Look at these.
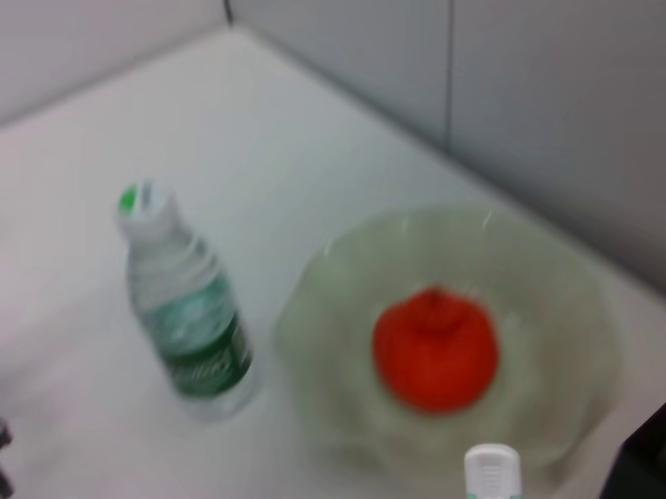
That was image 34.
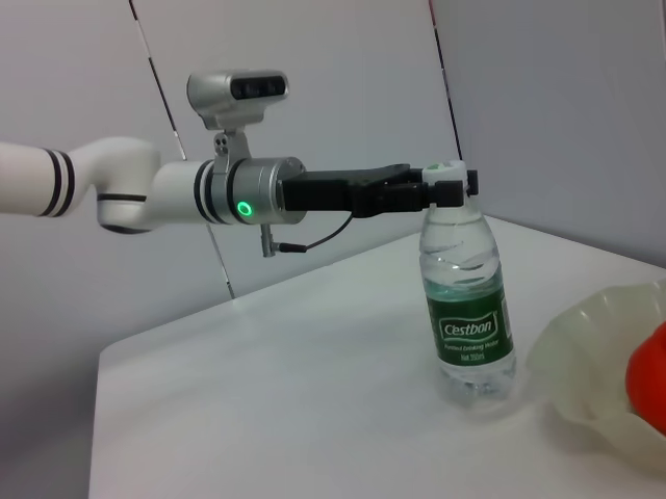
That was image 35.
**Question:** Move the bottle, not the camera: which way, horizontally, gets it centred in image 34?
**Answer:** right

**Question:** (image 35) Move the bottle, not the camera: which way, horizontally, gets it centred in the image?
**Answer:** left

